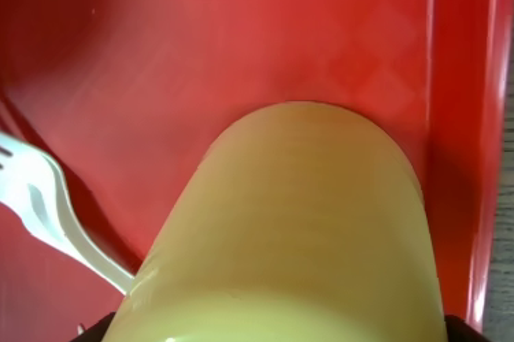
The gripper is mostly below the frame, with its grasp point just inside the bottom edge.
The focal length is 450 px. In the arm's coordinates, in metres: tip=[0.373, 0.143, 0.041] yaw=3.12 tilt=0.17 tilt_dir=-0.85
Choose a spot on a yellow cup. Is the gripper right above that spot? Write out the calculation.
Yellow cup: pixel (285, 256)
Going straight down, the gripper lands at: (300, 236)
Gap right in the image: about 0.003 m
Gap up in the image: about 0.028 m (as if seen from straight overhead; perspective puts the point's pixel below the landing spot)
Image right, in the arm's axes = (cos(yaw), sin(yaw)) = (cos(3.12), sin(3.12)) = (-1.000, 0.022)
Image up, in the arm's axes = (-sin(yaw), cos(yaw)) = (-0.022, -1.000)
Move = gap right * image right + gap up * image up = 0.003 * (-1.000, 0.022) + 0.028 * (-0.022, -1.000) = (-0.004, -0.028) m
Target = tip + move = (0.373, 0.143) + (-0.004, -0.028) = (0.369, 0.115) m
Length of the move = sqrt((-0.004)^2 + (-0.028)^2) = 0.028 m
Lined up (within 0.02 m)? 0.028 >= 0.02, so no
